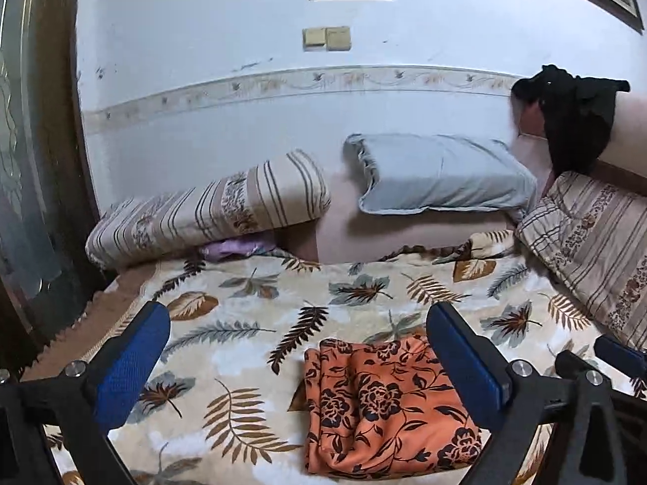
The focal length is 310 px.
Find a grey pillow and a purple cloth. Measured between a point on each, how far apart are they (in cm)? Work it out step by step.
Grey pillow: at (414, 173), depth ≈ 76.3 cm
Purple cloth: at (248, 245), depth ≈ 83.3 cm
Gap in the image plane ≈ 48.6 cm
Depth gap = 83.3 - 76.3 = 7.0 cm
Total distance = sqrt(gap in the image plane^2 + depth gap^2) = sqrt(48.6^2 + 7.0^2) = 49.1 cm
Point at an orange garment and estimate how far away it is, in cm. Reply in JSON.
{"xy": [386, 411], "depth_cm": 32.9}
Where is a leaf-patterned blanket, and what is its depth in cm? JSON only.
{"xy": [215, 431], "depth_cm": 36.4}
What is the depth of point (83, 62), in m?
0.941
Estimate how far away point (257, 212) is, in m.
0.744
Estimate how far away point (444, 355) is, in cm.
9.5
